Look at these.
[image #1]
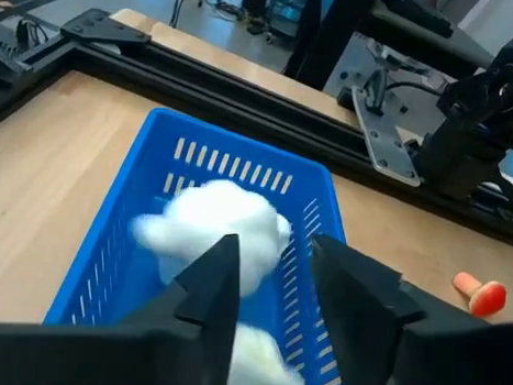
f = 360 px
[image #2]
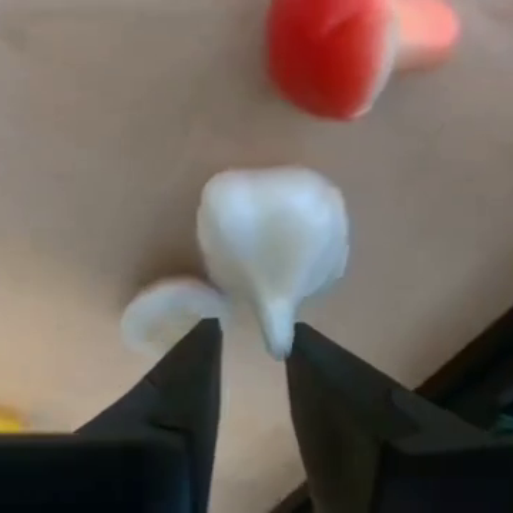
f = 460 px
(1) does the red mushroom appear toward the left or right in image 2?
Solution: right
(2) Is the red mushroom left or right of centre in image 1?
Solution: right
